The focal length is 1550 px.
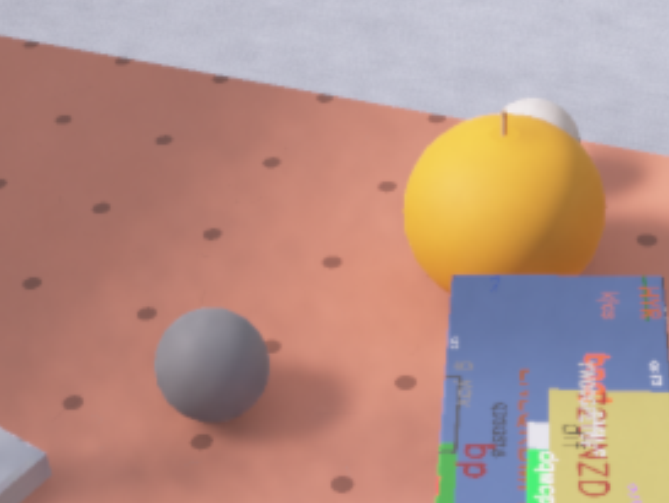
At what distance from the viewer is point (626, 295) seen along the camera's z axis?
1.645 ft

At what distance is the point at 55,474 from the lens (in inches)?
22.05

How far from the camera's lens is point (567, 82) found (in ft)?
7.145

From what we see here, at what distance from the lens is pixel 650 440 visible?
450 mm

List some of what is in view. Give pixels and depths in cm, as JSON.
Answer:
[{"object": "ball", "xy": [211, 364], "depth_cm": 54.9}]

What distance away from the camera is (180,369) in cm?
55.2

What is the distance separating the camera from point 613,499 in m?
0.433

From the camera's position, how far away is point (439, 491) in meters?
0.438

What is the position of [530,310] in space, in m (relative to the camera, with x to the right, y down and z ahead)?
(0.062, 0.019, 0.498)

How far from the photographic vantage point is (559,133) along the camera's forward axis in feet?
1.957
